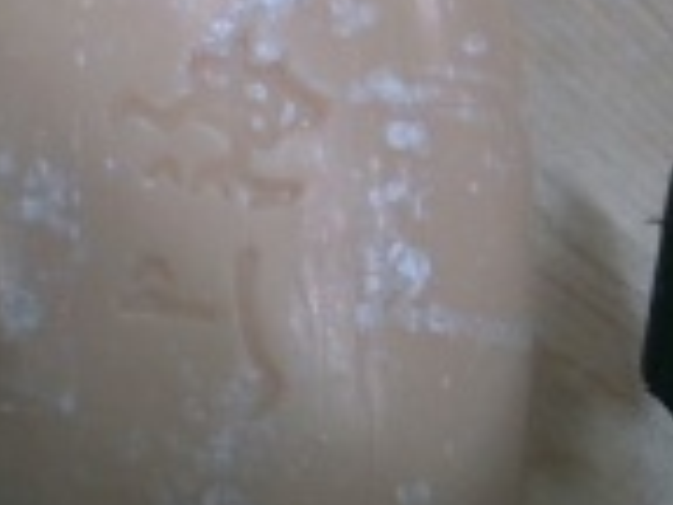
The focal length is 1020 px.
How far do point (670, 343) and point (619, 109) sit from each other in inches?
1.24

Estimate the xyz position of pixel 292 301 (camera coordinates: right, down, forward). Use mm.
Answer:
(-4, 4, 83)

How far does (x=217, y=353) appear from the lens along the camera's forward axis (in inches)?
3.20

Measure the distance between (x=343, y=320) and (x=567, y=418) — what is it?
3.9 centimetres

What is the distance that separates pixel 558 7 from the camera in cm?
11.6

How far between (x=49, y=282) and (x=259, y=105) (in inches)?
0.89

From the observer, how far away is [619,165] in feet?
0.378

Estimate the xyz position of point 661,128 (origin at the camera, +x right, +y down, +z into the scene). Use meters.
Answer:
(0.035, -0.014, 0.116)

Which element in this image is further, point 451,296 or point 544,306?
point 544,306

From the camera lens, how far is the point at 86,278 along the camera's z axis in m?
0.081

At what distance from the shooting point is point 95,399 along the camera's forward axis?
0.263 ft

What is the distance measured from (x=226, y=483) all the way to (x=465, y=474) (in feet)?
0.066

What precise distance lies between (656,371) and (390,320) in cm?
3.9

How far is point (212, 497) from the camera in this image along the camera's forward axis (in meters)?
0.081

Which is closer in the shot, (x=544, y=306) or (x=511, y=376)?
(x=511, y=376)

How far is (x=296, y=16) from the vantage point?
0.276ft

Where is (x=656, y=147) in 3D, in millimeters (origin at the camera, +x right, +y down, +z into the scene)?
(34, -12, 116)

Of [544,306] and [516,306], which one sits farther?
[544,306]

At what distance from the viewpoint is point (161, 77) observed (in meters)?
0.082

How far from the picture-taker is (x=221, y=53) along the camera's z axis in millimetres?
83
